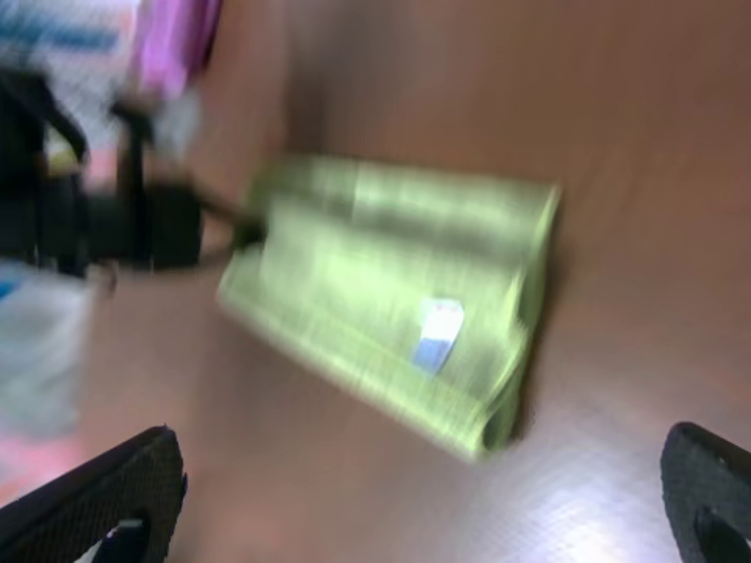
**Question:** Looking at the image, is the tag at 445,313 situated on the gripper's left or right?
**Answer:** I'm going with right.

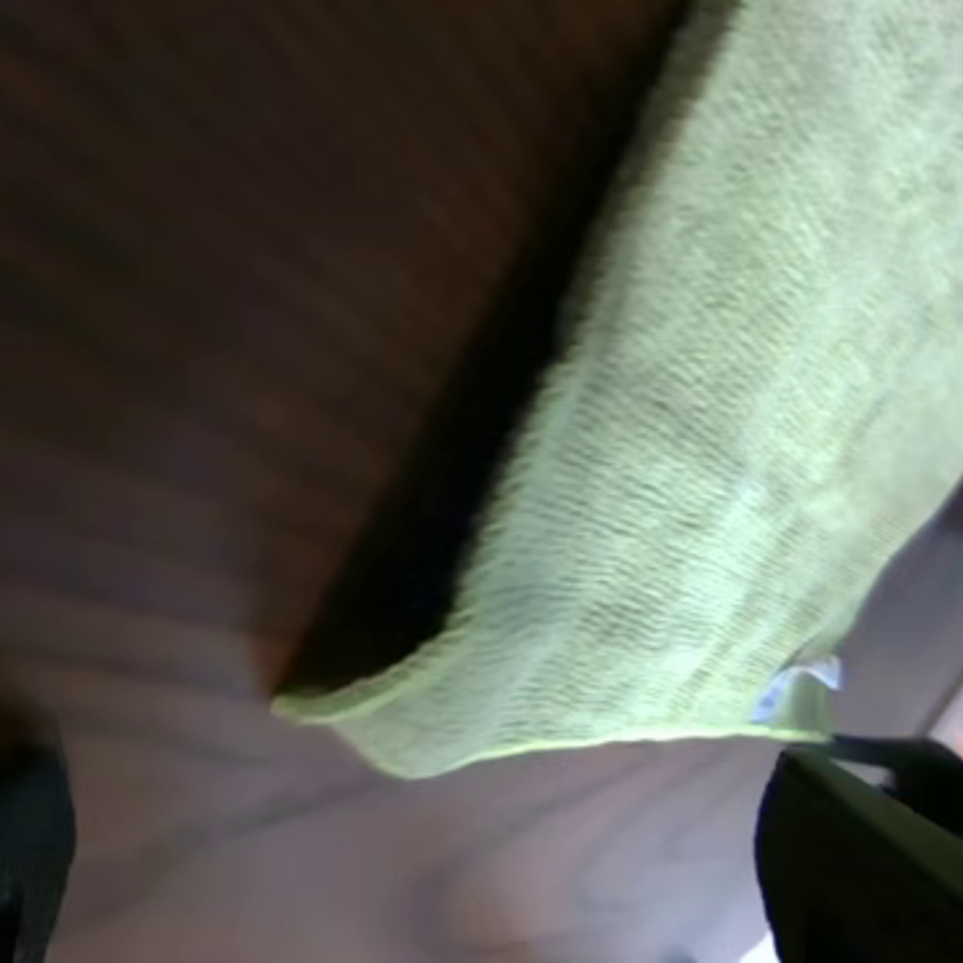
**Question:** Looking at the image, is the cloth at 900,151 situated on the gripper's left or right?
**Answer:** I'm going with right.

